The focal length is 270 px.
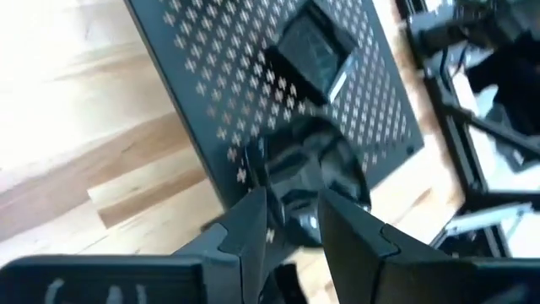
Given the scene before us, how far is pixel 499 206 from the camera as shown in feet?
1.853

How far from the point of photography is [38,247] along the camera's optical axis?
0.248m

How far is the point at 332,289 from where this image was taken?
1.344 feet

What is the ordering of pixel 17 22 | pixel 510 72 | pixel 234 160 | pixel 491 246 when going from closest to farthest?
pixel 234 160
pixel 17 22
pixel 491 246
pixel 510 72

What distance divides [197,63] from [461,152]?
63.2 cm

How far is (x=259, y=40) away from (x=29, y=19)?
23.3cm

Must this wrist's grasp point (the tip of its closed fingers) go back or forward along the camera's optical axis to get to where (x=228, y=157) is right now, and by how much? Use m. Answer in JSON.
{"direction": "forward", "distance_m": 0.077}

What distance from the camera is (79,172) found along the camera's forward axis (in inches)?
10.58

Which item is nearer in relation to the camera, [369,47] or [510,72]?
[369,47]

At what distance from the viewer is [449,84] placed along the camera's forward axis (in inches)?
22.91

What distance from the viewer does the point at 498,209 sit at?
1.826 ft

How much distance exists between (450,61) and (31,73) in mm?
711

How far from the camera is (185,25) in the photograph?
0.180 meters

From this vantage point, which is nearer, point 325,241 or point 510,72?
point 325,241

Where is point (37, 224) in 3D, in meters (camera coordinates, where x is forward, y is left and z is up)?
(0.249, 0.216, -0.064)

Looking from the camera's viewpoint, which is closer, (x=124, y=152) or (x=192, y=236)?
(x=124, y=152)

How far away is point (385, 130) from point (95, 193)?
29.7 cm

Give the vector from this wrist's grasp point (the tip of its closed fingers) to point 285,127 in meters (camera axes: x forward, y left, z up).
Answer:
(0.082, 0.000, 0.038)

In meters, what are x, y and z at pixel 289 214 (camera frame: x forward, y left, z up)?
(0.190, -0.013, -0.042)

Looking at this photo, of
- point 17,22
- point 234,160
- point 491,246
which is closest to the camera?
point 234,160

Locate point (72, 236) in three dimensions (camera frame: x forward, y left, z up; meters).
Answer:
(0.261, 0.192, -0.079)

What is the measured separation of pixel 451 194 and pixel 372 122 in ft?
1.540

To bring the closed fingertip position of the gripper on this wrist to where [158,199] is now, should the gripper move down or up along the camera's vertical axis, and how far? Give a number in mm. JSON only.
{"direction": "down", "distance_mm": 31}

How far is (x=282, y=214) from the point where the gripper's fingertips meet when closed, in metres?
0.083

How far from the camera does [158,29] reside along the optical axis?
171 mm

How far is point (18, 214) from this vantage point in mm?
243

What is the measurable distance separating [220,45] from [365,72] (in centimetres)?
14.7
